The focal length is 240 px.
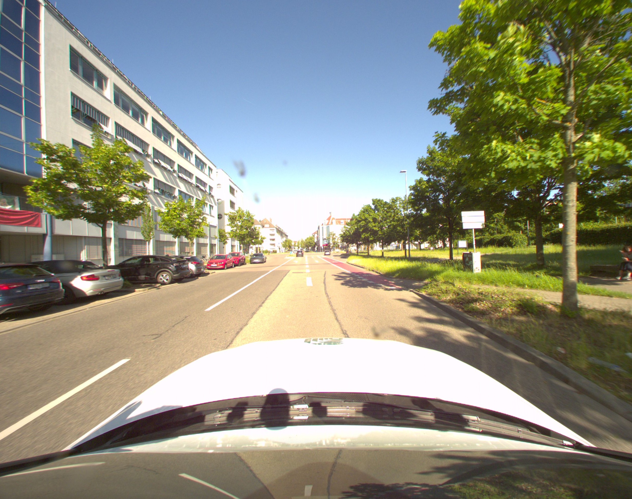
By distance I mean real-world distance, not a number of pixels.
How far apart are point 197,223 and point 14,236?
37.8 feet

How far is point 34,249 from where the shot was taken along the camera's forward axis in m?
16.9

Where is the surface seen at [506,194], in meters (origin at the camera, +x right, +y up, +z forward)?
(11.00, 3.14, 13.99)

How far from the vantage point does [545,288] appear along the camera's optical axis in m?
7.23

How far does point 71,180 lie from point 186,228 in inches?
353

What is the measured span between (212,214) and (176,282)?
36.1 metres

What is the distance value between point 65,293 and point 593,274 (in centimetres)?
1902

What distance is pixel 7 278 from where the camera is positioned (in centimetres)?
576

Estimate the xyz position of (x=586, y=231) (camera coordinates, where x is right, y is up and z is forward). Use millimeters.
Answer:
(25595, 1604, 22717)

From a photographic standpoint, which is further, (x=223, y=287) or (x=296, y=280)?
(x=296, y=280)

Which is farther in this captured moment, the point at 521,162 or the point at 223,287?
the point at 223,287

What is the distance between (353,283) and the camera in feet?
35.3

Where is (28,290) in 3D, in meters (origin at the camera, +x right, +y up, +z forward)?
(-7.40, -1.06, 5.99)

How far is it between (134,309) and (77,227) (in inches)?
700

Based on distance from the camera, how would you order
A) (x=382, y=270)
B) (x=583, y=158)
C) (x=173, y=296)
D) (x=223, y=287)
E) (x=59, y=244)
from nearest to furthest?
(x=583, y=158) < (x=173, y=296) < (x=223, y=287) < (x=382, y=270) < (x=59, y=244)

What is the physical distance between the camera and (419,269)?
39.8ft

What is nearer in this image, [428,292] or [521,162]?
[521,162]

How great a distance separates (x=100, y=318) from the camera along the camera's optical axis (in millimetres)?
5851

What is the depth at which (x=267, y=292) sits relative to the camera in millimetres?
8742

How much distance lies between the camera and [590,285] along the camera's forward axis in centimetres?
670

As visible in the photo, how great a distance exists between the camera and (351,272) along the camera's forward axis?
638 inches

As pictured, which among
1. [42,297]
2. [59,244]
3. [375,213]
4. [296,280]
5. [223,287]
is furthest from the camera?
[375,213]

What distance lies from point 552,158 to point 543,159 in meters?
0.13
